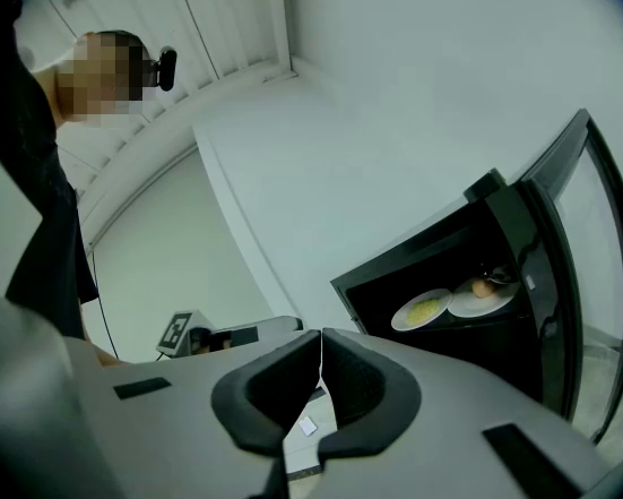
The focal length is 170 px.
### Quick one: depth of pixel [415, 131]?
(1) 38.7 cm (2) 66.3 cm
(2)

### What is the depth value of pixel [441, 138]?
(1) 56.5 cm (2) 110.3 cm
(1)

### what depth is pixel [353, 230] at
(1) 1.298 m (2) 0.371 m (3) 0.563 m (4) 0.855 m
(4)

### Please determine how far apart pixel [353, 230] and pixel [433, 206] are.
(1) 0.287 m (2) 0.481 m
(2)

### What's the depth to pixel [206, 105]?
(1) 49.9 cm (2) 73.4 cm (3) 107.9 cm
(3)

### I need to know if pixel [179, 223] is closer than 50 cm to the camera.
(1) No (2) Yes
(1)

